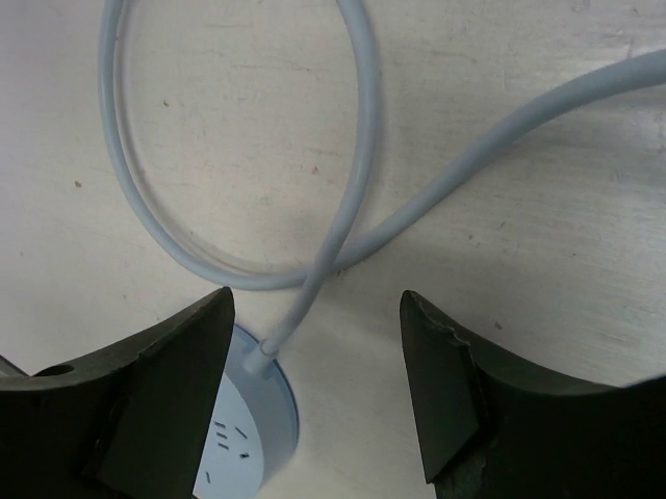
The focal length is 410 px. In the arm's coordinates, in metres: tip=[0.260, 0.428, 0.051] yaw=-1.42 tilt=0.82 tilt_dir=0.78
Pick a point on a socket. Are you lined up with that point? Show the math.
Socket: pixel (253, 430)
Spot straight below the gripper: (357, 279)
Offset right in the image ≈ -0.038 m
Offset up in the image ≈ -0.075 m
Image right, in the arm's axes = (cos(yaw), sin(yaw)) = (cos(-1.42), sin(-1.42)) = (0.150, -0.989)
Image up, in the arm's axes = (-sin(yaw), cos(yaw)) = (0.989, 0.150)
Move = offset right × image right + offset up × image up = -0.038 × (0.150, -0.989) + (-0.075) × (0.989, 0.150) = (-0.080, 0.026) m
Goal = tip + move = (0.260, 0.428) + (-0.080, 0.026) = (0.180, 0.454) m
Distance to move = √((-0.080)² + 0.026²) = 0.084 m
Lined up (within 0.02 m)? 0.084 ≥ 0.02, so no
